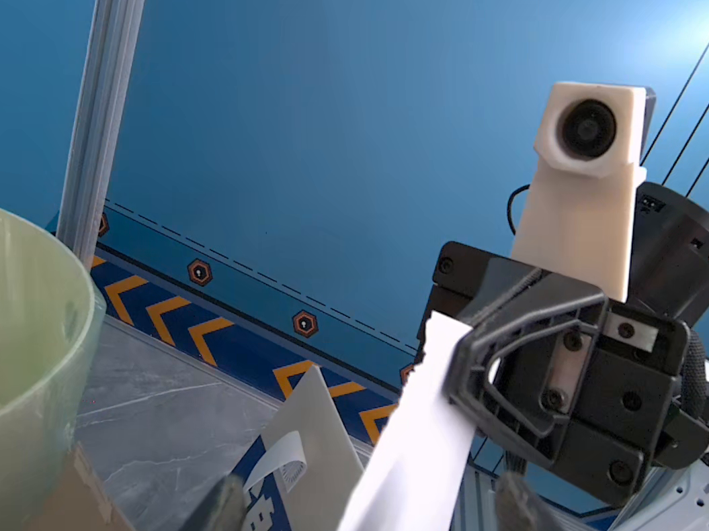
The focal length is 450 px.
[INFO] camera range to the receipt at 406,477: 11.5 centimeters
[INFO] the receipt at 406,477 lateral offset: Right 0.8 centimeters
